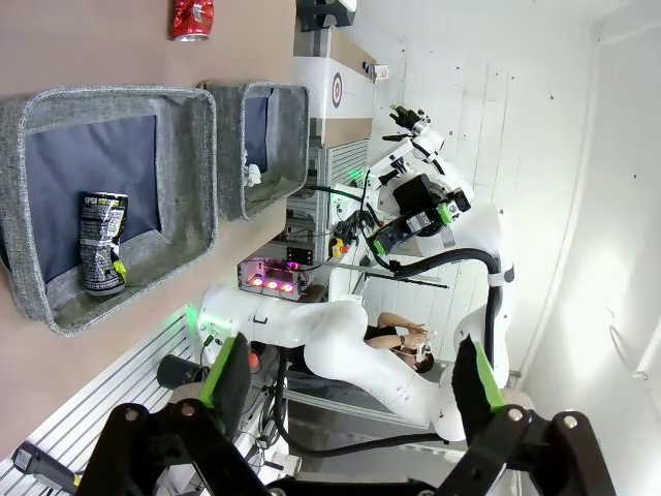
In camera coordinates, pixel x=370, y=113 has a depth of 101.0 inches.
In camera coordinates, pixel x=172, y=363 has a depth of 30.1 inches.
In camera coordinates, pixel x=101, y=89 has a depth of 10.6 inches.
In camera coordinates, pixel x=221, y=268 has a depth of 27.4 inches.
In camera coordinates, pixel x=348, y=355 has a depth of 30.4 inches.
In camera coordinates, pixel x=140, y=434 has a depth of 3.2 inches.
